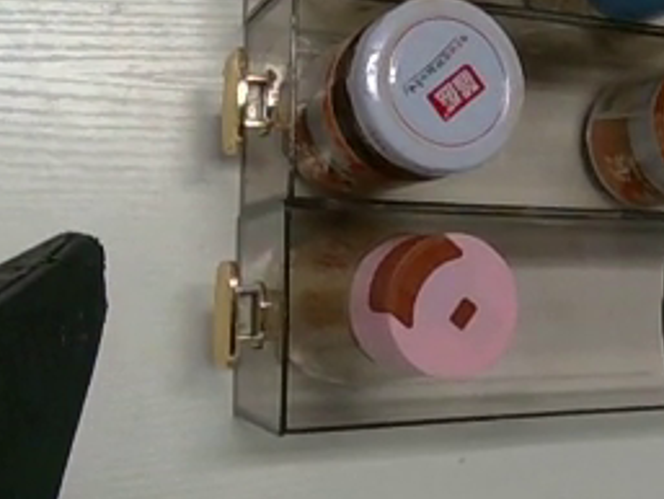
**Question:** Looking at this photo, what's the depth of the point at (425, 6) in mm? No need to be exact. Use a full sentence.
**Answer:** The z-distance from the camera to the point at (425, 6) is 338 mm.

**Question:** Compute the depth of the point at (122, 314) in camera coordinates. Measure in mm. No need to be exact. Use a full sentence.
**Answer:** The point at (122, 314) sits 399 mm from the camera.

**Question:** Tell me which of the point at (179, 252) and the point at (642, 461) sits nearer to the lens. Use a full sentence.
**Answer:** Of the point at (179, 252) and the point at (642, 461), the camera is closer to the point at (179, 252).

